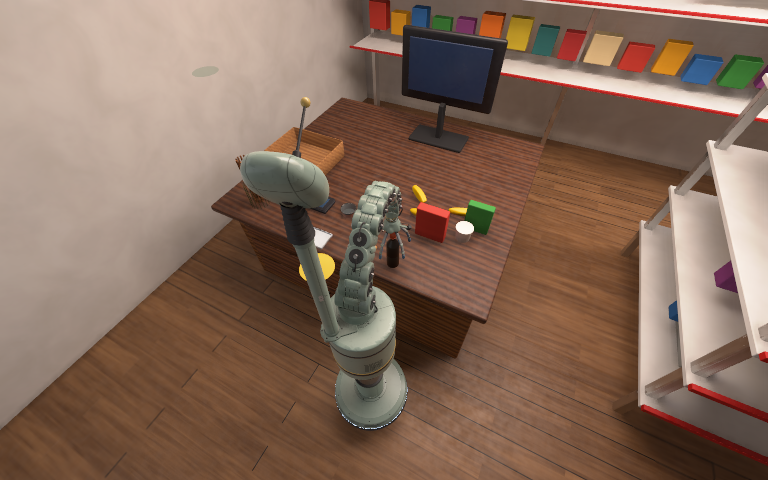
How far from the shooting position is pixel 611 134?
3728 millimetres

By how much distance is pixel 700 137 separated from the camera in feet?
11.057

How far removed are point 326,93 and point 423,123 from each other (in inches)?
69.01

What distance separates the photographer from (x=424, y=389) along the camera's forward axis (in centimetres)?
220.1

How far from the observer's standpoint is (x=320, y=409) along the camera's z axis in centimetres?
213.4

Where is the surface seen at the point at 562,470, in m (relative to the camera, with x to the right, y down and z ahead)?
(1.044, 1.348, 1.900)

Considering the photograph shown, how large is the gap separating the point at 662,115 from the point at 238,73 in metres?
4.193

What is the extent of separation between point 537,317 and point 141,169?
3141 millimetres

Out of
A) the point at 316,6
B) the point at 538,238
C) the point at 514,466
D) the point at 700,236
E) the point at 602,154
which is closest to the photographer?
the point at 514,466

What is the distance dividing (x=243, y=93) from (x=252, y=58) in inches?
12.10

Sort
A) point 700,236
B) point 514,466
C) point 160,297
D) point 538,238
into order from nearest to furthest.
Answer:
point 514,466
point 700,236
point 160,297
point 538,238

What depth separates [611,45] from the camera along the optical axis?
9.065 feet

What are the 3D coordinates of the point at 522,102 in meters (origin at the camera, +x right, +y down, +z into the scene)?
(1.674, -1.662, 3.927)

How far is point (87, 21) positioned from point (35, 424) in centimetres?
250.7

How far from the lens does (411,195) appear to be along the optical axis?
2201mm

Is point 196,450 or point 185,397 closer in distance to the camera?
point 196,450

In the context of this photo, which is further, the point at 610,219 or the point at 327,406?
the point at 610,219

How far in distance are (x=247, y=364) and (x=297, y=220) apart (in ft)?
6.560

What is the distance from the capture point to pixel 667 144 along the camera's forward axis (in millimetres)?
3546

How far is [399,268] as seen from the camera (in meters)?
1.814

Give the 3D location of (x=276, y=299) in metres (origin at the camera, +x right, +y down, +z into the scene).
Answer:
(-0.884, 0.489, 2.672)

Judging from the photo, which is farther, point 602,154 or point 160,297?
point 602,154

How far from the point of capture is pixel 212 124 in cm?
271.7
